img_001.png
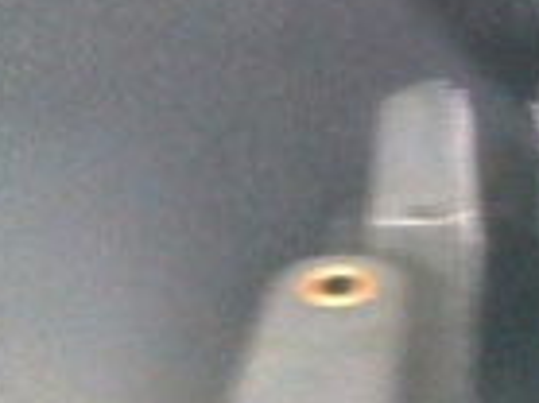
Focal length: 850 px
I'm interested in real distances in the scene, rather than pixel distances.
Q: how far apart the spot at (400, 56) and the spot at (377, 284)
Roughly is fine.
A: 0.07 m
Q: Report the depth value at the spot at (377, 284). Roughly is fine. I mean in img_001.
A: 0.07 m
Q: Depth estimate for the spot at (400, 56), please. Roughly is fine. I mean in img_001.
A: 0.14 m
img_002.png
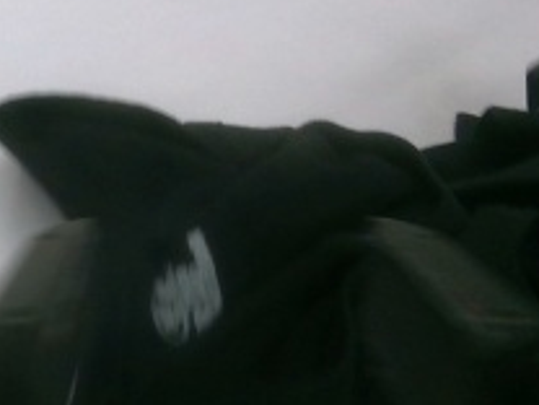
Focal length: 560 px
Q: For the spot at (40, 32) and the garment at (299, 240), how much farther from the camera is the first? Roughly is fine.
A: 0.08 m
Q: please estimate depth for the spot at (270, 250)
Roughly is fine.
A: 0.18 m
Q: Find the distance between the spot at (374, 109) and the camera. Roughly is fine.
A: 0.30 m
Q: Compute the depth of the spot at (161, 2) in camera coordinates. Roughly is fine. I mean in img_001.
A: 0.15 m
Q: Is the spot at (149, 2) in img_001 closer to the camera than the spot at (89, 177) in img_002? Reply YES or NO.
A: YES
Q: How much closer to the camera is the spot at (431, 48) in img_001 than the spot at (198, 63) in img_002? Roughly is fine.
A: 0.15 m
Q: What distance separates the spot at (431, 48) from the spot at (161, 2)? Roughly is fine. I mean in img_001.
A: 0.05 m
